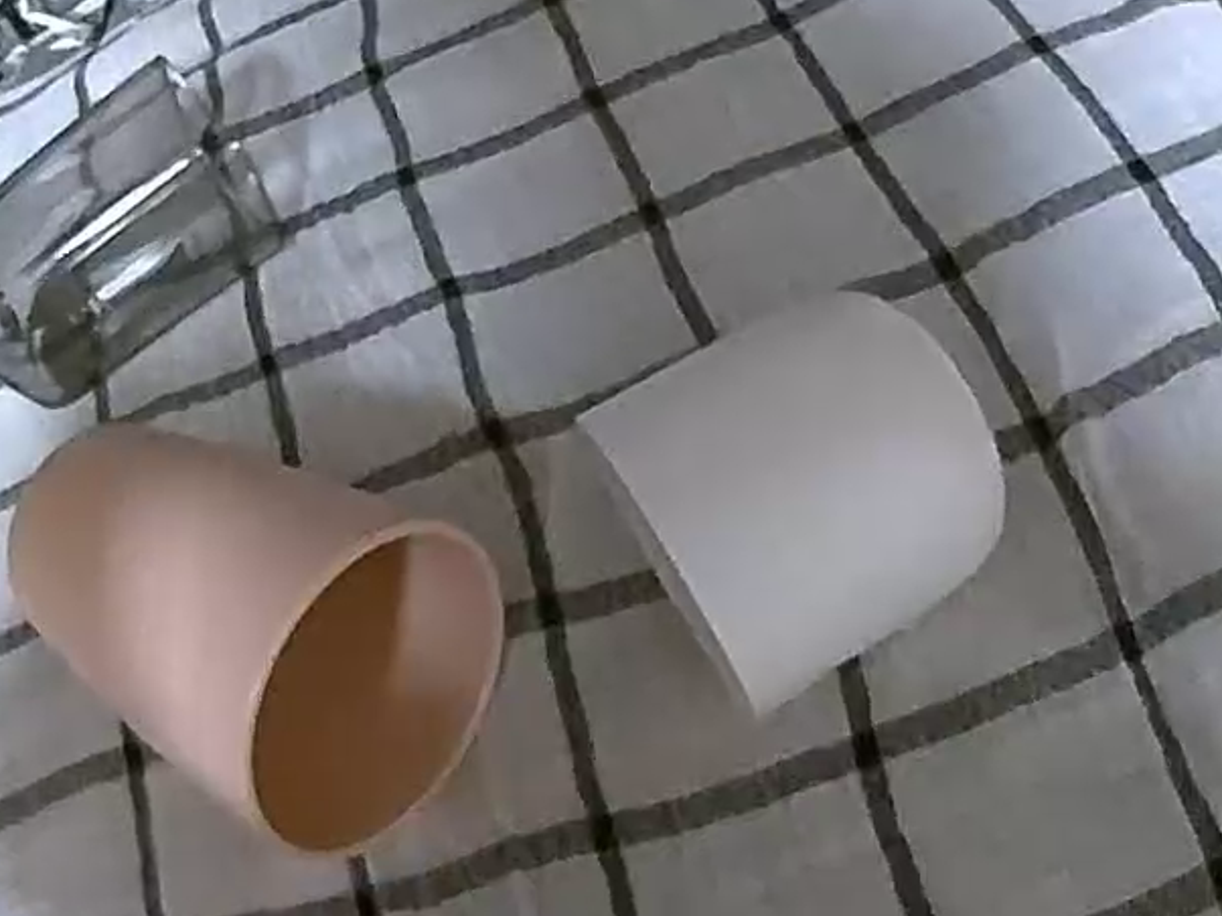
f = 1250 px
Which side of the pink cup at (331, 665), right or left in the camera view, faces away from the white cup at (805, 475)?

Left

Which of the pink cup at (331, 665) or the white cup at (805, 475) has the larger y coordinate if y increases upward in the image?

The white cup

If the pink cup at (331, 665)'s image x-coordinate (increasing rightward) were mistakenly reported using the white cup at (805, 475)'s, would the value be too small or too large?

Too large

